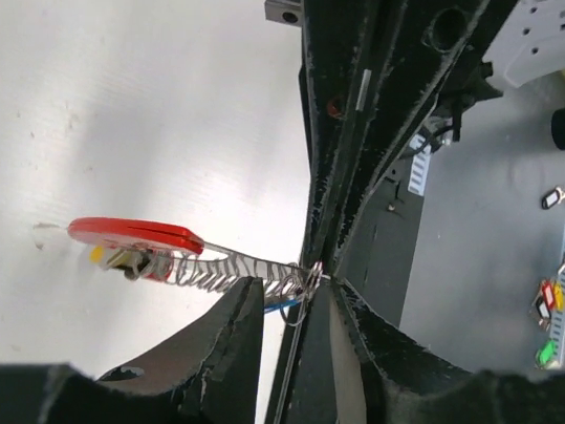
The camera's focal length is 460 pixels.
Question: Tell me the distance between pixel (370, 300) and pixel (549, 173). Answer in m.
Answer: roughly 0.416 m

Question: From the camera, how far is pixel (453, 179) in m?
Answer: roughly 0.597 m

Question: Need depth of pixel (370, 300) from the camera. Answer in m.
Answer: roughly 0.515 m

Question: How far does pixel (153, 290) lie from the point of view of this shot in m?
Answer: roughly 0.397 m

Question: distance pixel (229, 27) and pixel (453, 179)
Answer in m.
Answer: roughly 0.344 m

